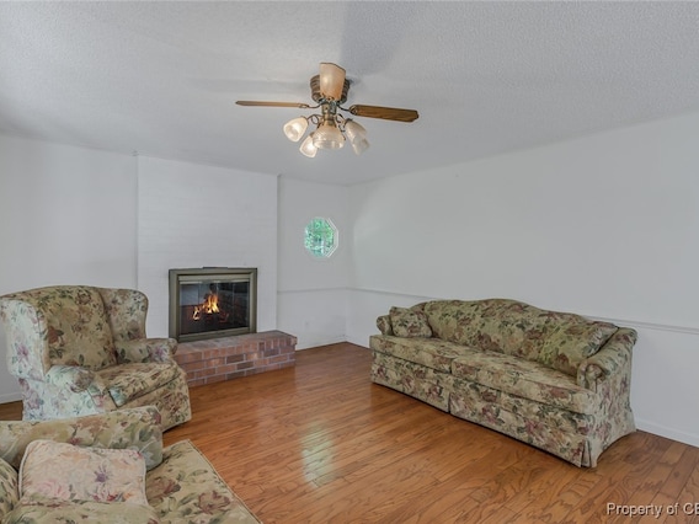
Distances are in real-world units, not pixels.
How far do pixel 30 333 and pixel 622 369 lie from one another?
13.8 ft

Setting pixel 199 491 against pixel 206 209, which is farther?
pixel 206 209

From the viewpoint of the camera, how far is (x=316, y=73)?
6.88 ft

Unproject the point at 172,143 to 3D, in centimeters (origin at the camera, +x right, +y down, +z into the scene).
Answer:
(-173, -116, 349)

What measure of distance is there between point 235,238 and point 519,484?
3.84 metres

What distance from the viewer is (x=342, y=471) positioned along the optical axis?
2.31 meters

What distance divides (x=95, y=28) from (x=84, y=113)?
1.34 m

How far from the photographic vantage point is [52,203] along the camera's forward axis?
11.5 ft

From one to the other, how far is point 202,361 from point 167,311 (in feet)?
2.51

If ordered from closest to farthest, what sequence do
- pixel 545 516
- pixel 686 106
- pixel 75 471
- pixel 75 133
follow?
pixel 75 471, pixel 545 516, pixel 686 106, pixel 75 133

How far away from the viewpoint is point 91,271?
3720mm

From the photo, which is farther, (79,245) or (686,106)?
(79,245)

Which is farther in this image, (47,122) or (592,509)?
(47,122)

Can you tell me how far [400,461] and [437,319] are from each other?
6.02 ft

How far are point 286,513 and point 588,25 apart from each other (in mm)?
2850

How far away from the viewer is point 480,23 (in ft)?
5.43

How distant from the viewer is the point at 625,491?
215 centimetres

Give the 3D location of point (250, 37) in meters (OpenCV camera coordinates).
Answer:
(-0.49, -1.10, 1.76)

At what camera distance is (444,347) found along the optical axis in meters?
3.49

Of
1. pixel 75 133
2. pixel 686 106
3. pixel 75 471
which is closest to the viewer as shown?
pixel 75 471

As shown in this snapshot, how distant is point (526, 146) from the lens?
11.7ft

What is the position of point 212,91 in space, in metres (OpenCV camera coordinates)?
(-0.90, -1.12, 2.36)

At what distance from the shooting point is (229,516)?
1.21m
